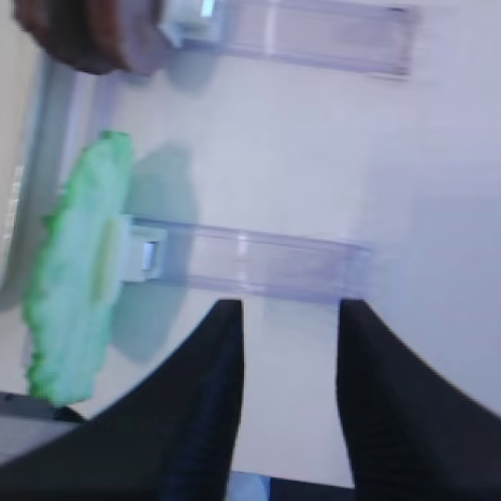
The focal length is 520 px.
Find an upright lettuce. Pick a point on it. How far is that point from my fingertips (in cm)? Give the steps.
Where the fingertips would meet: at (290, 371), depth: about 11.9 cm
Upright lettuce: at (79, 269), depth: about 21.1 cm
Forward = object depth - fingertip depth = 21.1 - 11.9 = 9.2 cm
Right of the fingertips: about -8.5 cm
Down from the fingertips: about -1.6 cm
Straight-line distance = sqrt(forward^2 + right^2 + down^2) = sqrt(9.2^2 + (-8.5)^2 + (-1.6)^2) = 12.6 cm
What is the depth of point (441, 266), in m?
0.283
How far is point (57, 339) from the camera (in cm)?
20.5
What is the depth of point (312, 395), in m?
0.287
